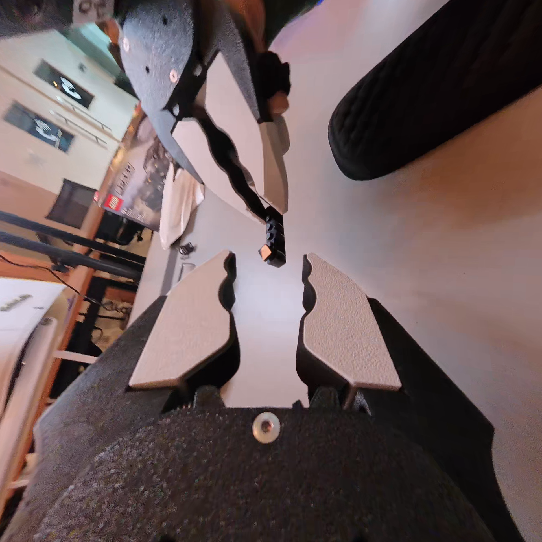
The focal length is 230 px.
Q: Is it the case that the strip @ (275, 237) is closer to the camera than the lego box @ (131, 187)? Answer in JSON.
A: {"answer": true}
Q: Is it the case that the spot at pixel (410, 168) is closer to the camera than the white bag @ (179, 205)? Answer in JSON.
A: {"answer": true}
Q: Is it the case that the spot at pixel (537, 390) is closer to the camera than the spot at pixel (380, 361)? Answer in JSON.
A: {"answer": false}
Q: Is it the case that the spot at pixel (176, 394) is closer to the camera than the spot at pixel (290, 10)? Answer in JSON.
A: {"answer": true}
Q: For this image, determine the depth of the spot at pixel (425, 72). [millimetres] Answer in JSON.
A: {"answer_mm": 192}
